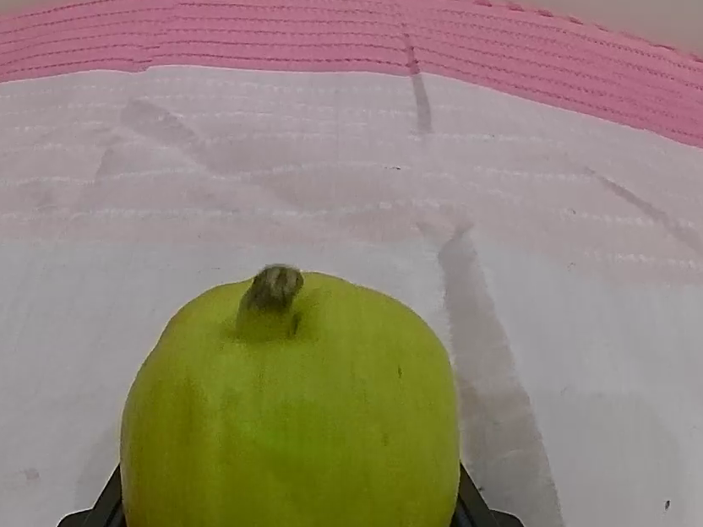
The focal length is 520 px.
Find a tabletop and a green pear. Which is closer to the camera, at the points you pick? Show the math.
Tabletop: at (673, 366), depth ≈ 14.1 cm
Green pear: at (291, 460), depth ≈ 7.2 cm
Comparison: 7.2 < 14.1
Closer: green pear
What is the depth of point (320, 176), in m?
0.188
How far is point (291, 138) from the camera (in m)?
0.203
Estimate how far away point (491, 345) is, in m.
0.137
